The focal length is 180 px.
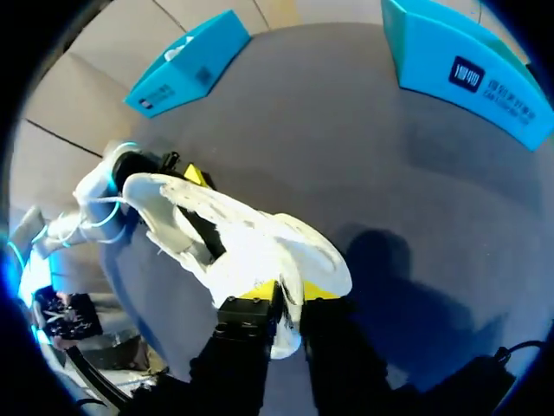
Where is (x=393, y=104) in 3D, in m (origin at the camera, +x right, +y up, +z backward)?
(0.150, 0.157, -0.197)

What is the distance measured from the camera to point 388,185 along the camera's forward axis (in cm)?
18.3

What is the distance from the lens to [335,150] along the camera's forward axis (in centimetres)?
21.1

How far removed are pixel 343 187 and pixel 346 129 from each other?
0.08 meters

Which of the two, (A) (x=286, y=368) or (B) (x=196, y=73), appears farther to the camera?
(B) (x=196, y=73)

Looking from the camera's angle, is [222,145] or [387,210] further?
[222,145]

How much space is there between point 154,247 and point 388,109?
47.3cm

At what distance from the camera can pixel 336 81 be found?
23.4 centimetres

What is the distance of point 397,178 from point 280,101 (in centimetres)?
21.4

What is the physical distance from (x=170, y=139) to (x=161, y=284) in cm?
33.2

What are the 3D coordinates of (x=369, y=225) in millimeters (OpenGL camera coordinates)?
(85, -13, -182)

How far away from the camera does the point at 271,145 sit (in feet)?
0.80

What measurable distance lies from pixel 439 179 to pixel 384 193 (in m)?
0.08

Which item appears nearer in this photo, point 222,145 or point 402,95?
point 402,95

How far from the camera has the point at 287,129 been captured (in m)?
0.24

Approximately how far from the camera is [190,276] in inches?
9.60

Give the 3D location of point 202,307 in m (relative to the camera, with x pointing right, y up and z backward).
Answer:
(-0.131, -0.143, -0.228)

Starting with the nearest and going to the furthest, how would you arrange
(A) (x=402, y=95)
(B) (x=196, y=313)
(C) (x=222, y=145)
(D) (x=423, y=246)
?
(D) (x=423, y=246) → (A) (x=402, y=95) → (B) (x=196, y=313) → (C) (x=222, y=145)

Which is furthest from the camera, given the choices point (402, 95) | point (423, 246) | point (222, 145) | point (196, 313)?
point (222, 145)

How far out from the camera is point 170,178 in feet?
0.63

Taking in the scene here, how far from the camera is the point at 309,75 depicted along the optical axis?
25.4 cm

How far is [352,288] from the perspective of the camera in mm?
174

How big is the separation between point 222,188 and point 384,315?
27.0cm
